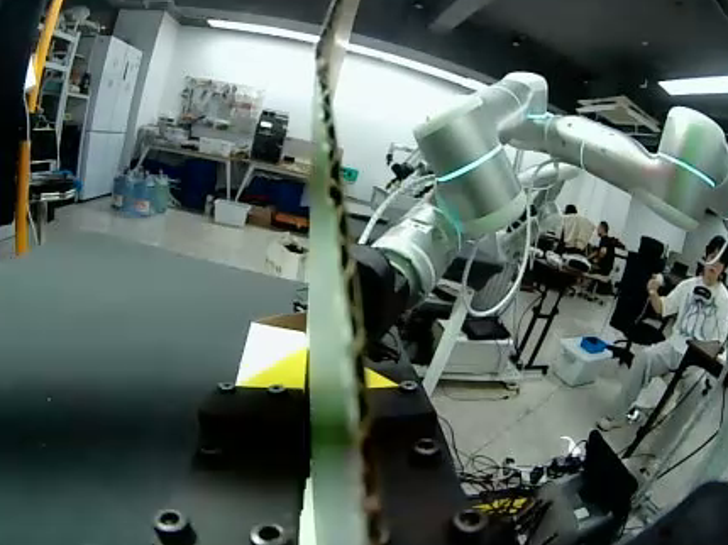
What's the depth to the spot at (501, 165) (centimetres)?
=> About 44.5 centimetres.
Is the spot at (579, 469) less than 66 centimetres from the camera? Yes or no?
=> no
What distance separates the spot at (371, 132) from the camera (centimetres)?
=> I'd say 440.8 centimetres.
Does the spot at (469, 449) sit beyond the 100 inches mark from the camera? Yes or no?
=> no
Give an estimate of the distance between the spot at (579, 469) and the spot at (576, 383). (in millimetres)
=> Estimated: 994 millimetres.
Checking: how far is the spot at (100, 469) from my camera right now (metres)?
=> About 0.191 metres from the camera.
